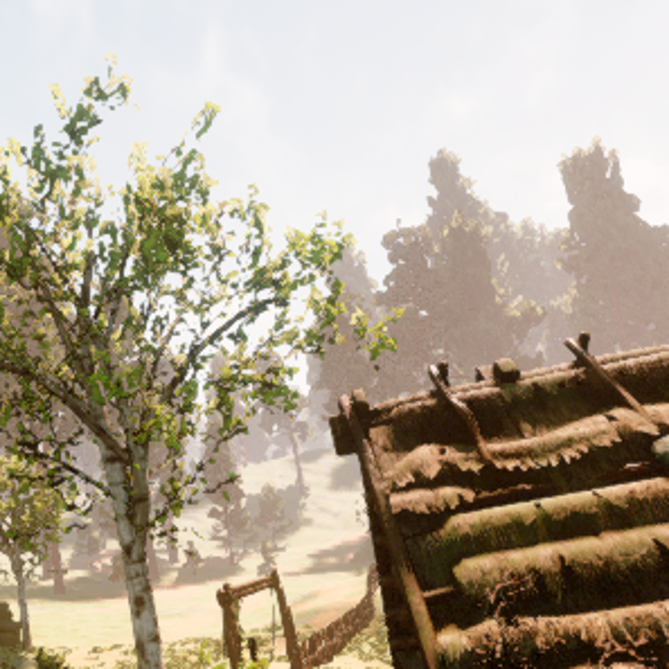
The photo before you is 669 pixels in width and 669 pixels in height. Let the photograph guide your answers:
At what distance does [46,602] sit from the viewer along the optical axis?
173ft

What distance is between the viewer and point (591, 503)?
8.75m

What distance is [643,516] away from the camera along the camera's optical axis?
8637 millimetres

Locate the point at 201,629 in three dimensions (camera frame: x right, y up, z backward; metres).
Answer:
(-8.25, -18.27, -42.21)

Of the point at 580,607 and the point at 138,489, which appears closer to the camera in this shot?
the point at 580,607

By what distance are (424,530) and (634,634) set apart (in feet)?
7.87

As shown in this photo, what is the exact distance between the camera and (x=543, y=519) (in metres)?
8.72

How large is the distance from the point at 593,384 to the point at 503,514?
279cm

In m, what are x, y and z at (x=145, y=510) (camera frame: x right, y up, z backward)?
(-4.42, -4.13, -15.92)

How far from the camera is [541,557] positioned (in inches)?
322

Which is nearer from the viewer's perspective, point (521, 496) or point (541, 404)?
point (521, 496)

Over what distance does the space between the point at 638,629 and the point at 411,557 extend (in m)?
2.33

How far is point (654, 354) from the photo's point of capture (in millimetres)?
10906

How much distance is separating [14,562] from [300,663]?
17211 mm

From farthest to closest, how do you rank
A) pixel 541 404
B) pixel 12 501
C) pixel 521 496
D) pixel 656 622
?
pixel 12 501
pixel 541 404
pixel 521 496
pixel 656 622

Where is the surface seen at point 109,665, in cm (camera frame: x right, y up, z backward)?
(-1030, -1524, -3051)

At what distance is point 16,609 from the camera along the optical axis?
46427 millimetres

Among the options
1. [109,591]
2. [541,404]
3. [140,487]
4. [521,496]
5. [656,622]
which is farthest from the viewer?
[109,591]

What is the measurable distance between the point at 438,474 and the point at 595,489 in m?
1.77

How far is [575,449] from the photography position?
958cm

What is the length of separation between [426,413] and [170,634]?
35.9 m

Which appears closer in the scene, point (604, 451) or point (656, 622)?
point (656, 622)

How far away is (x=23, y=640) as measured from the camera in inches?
1297
